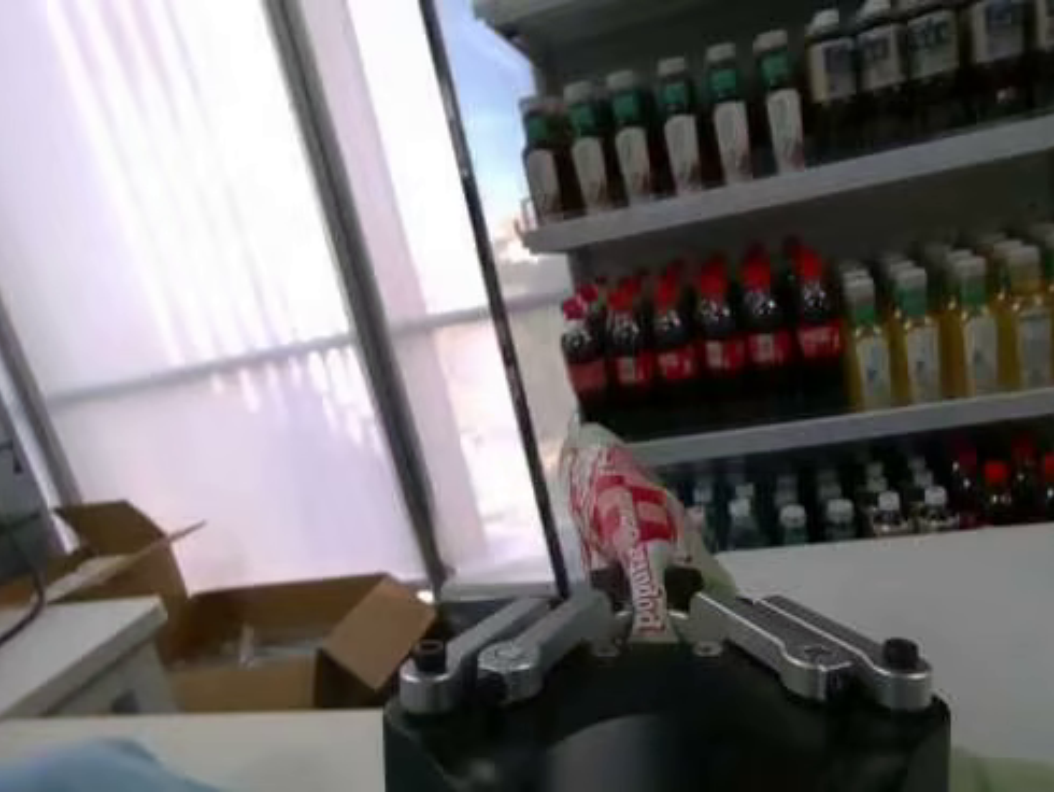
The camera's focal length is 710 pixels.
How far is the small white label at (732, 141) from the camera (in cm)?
97.6
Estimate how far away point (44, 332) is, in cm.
217.1
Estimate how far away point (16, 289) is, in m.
2.145
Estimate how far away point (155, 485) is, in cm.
225.4
